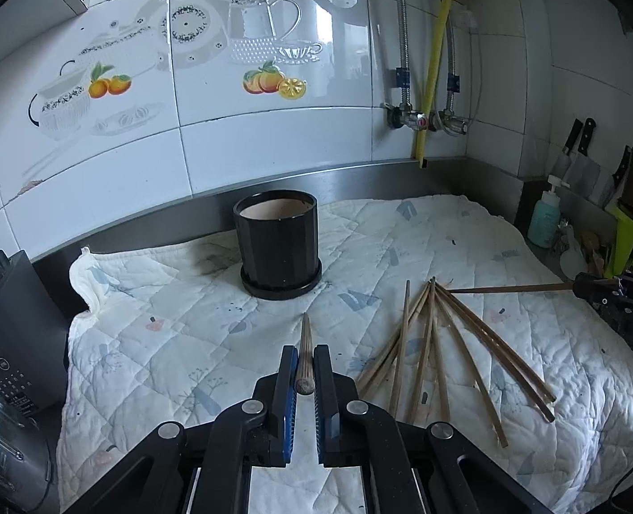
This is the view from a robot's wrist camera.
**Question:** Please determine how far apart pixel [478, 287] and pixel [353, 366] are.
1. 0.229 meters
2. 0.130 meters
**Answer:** 1. 0.229 meters

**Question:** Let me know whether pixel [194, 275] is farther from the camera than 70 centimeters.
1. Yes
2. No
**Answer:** 2. No

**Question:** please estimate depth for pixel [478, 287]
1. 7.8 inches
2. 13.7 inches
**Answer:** 2. 13.7 inches

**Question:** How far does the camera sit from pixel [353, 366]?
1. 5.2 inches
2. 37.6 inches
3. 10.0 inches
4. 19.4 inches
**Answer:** 3. 10.0 inches

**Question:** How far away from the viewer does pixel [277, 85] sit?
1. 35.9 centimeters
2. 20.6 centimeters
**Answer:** 1. 35.9 centimeters

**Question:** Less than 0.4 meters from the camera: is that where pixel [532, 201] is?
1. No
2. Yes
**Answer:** 1. No

